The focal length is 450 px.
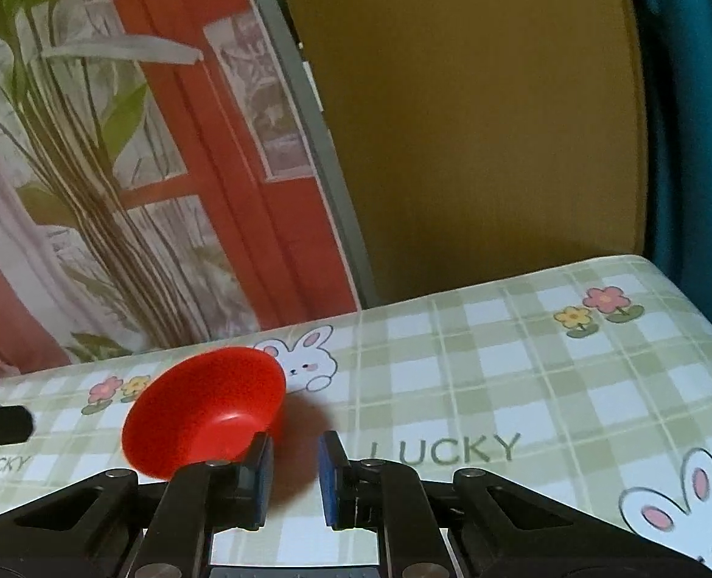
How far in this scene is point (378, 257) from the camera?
47.4cm

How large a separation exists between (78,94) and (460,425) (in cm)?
41.6

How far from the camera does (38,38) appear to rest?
0.29m

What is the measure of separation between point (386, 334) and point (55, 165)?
0.36 m

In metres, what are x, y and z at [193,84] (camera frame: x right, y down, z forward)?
(-0.132, -0.178, 0.342)

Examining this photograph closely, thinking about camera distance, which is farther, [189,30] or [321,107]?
[321,107]

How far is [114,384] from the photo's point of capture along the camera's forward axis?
0.42 m

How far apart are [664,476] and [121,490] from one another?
0.27 metres

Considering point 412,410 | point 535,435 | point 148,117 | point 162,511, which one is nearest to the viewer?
point 162,511

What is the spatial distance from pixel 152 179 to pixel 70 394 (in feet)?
0.83

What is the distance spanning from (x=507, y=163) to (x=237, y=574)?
42.7 centimetres

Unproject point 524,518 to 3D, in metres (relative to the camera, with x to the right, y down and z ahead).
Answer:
(0.032, 0.040, 0.071)

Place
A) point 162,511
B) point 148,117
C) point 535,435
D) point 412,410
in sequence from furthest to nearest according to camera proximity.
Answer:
point 148,117 → point 412,410 → point 535,435 → point 162,511

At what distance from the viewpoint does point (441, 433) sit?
280 millimetres

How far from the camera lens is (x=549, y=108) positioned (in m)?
0.37

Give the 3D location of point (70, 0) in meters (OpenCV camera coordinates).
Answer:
(-0.232, -0.259, 0.274)

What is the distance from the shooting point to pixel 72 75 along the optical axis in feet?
1.03

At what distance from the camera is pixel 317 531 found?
236mm

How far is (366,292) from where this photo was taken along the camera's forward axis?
466 mm

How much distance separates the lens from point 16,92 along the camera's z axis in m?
0.31

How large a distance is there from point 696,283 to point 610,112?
18.4 centimetres

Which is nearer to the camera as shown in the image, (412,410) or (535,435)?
(535,435)

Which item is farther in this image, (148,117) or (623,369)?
(148,117)
